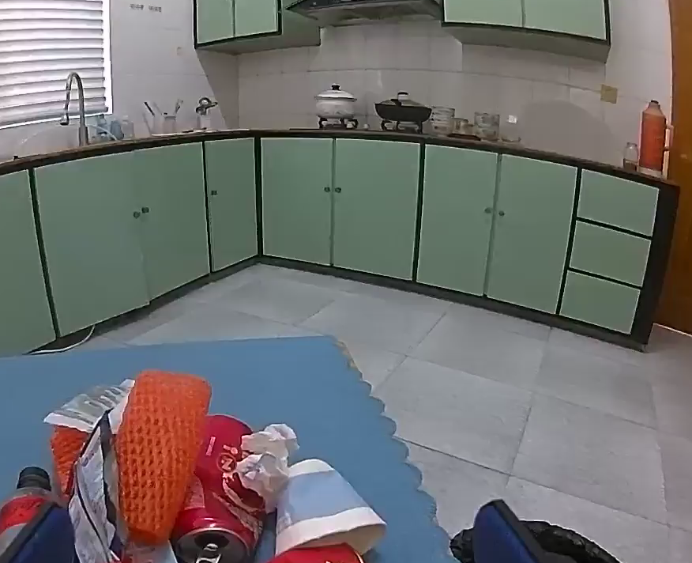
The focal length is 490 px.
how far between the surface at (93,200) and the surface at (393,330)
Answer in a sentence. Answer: From the surface at (93,200) to the surface at (393,330) it is 4 feet.
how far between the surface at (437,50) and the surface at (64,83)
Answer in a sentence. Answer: From the surface at (437,50) to the surface at (64,83) it is 7 feet.
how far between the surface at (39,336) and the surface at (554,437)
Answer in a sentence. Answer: From the surface at (39,336) to the surface at (554,437) it is 6 feet.
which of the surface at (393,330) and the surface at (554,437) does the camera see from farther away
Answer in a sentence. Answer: Of the two, the surface at (393,330) and the surface at (554,437), the farther is the surface at (393,330).
